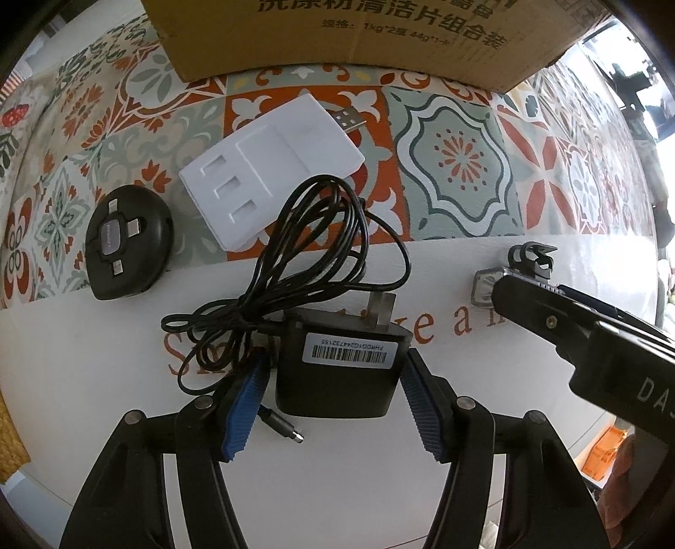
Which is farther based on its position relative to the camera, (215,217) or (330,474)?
(330,474)

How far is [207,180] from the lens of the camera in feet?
0.32

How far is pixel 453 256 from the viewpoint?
0.434ft

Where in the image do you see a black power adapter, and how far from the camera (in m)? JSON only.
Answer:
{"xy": [337, 372], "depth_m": 0.095}

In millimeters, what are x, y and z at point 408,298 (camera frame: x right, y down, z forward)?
(38, 6, 130)

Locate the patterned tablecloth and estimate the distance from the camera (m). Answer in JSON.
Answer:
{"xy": [456, 168], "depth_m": 0.130}

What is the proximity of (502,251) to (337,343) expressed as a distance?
4.78 inches

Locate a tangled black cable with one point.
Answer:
(270, 287)

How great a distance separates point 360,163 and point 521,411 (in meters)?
0.21

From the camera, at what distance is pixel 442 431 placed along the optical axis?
0.06 meters

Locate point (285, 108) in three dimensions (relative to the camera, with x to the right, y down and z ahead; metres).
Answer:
(-0.023, -0.083, 0.099)

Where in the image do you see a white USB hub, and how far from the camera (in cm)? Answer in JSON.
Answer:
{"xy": [270, 168], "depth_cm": 10.1}

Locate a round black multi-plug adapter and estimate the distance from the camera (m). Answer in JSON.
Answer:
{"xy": [126, 243], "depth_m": 0.085}

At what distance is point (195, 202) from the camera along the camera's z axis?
98mm

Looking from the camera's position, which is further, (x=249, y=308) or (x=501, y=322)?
(x=501, y=322)

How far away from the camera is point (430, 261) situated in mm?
130

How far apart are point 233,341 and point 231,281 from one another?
2.9 centimetres

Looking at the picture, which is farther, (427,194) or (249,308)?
(427,194)

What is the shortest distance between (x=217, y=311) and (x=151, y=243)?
4.4cm

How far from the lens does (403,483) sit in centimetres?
13.9

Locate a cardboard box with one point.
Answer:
(379, 33)

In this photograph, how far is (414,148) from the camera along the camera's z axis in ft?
0.41

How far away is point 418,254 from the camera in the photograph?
0.424ft
